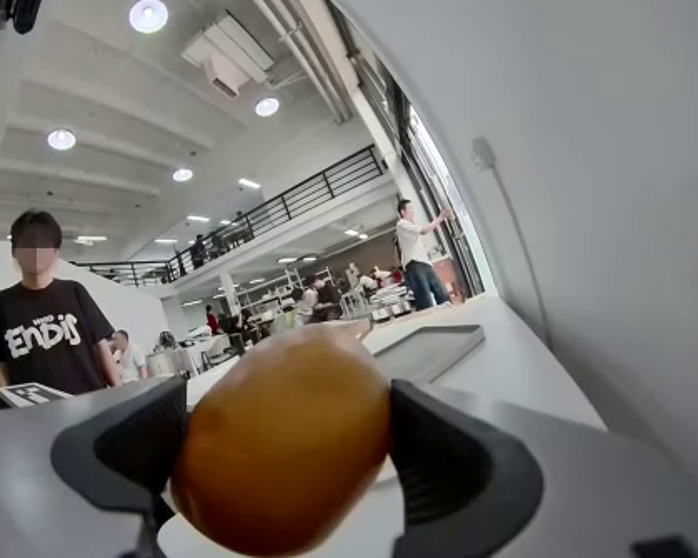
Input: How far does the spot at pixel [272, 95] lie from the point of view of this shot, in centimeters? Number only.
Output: 439.3
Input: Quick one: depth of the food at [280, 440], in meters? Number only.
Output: 0.063
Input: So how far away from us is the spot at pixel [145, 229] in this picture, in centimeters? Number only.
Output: 533.8
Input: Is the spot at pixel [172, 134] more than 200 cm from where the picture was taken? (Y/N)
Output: Y
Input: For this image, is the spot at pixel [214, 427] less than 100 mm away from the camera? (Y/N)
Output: Y
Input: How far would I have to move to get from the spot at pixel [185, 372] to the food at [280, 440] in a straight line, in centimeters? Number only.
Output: 430.2
